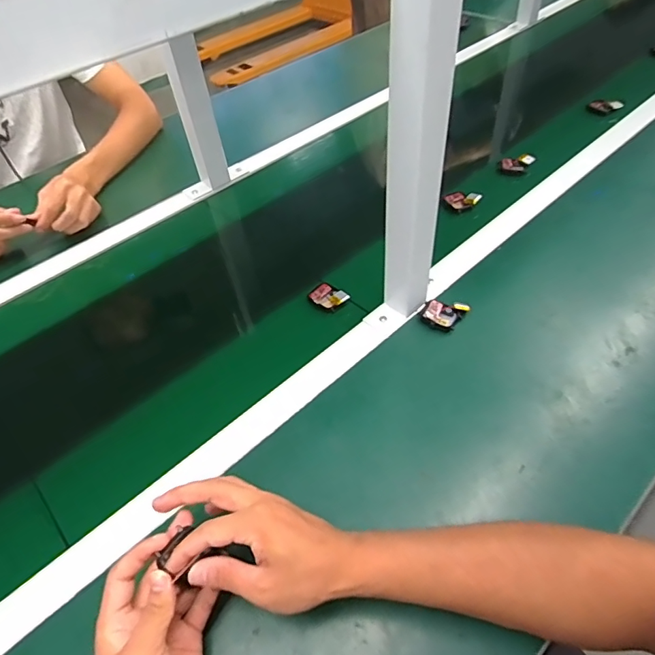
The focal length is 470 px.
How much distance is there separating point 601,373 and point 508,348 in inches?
3.84

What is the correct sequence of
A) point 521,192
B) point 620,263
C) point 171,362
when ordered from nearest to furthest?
1. point 620,263
2. point 521,192
3. point 171,362

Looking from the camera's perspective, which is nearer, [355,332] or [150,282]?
[355,332]

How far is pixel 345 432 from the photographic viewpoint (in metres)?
0.482

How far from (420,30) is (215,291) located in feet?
3.243

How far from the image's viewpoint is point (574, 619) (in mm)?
322

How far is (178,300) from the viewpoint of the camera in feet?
3.980

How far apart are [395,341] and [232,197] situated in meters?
0.466

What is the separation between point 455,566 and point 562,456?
18.4 cm

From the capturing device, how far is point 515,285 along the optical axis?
0.602 metres

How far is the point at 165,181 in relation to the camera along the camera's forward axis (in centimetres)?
101.2

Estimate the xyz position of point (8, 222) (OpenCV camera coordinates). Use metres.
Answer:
(-0.463, -0.153, 0.681)

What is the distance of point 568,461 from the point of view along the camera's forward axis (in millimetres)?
453

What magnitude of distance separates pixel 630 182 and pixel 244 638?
75.2 centimetres

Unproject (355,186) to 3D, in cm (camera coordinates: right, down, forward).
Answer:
(4.7, -23.1, 77.3)

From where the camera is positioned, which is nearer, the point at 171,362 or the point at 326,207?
the point at 326,207

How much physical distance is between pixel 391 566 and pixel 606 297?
0.424 metres

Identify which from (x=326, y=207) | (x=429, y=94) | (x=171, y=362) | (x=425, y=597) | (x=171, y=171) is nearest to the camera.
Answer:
(x=425, y=597)

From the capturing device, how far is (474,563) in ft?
1.108

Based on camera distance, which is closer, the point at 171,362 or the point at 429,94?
the point at 429,94

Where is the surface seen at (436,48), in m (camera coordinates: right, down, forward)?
(0.083, -0.215, 0.360)

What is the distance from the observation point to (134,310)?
114.2 centimetres

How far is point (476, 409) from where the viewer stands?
1.616ft
